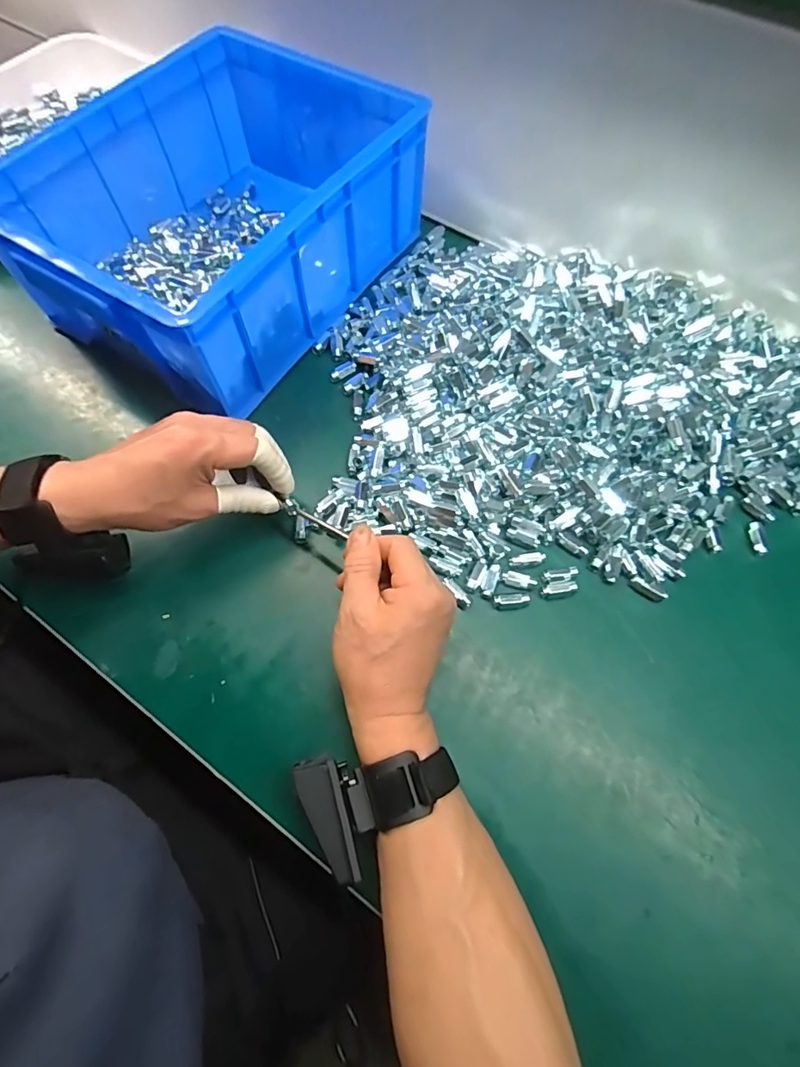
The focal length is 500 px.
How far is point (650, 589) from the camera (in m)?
0.391
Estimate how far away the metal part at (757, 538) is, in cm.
41.2
